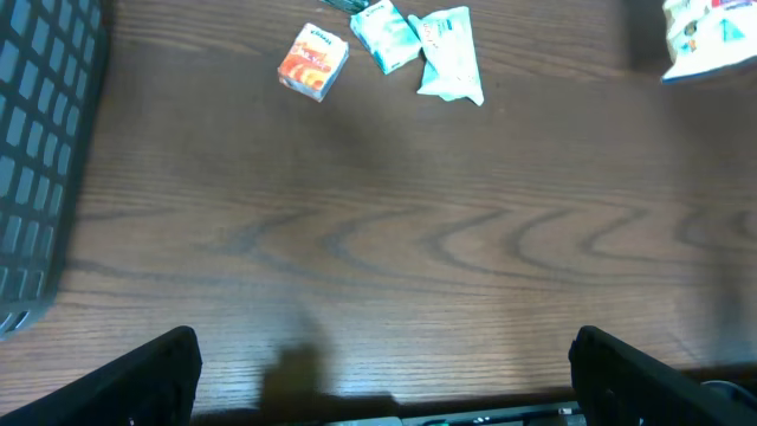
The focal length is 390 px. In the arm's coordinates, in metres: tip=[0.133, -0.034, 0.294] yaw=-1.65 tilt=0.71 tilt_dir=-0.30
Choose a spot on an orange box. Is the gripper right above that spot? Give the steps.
Orange box: pixel (319, 52)
Going straight down, the gripper lands at: (320, 317)
Offset right in the image ≈ -0.016 m
Offset up in the image ≈ 0.282 m
Image right, in the arm's axes = (cos(yaw), sin(yaw)) = (cos(-1.65), sin(-1.65)) = (-0.079, -0.997)
Image up, in the arm's axes = (-sin(yaw), cos(yaw)) = (0.997, -0.079)
Move = offset right · image right + offset up · image up = -0.016 · (-0.079, -0.997) + 0.282 · (0.997, -0.079) = (0.282, -0.006) m
New position = tip + move = (0.133, -0.034) + (0.282, -0.006) = (0.415, -0.040) m
Distance to move = √(0.282² + (-0.006)²) = 0.282 m
Lined up (within 0.02 m)? 0.282 ≥ 0.02, so no
